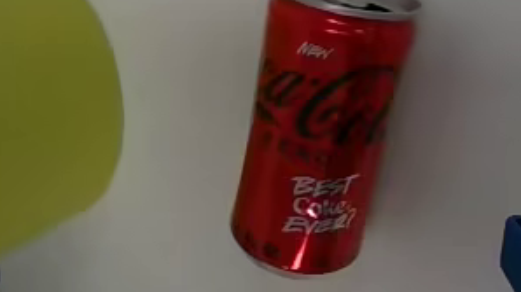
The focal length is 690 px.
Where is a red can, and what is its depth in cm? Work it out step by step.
Pixel: (331, 69)
Opposite edges: (254, 111), (383, 134)
Apparent size = √((383 − 254)² + (134 − 111)²) = 131 px
True size ≈ 4.5 cm
Distance = focal length × true size / apparent size = 690 × 4.5 / 131 = 23.7 cm
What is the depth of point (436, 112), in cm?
25.4
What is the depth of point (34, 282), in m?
0.453
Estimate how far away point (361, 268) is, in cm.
28.6
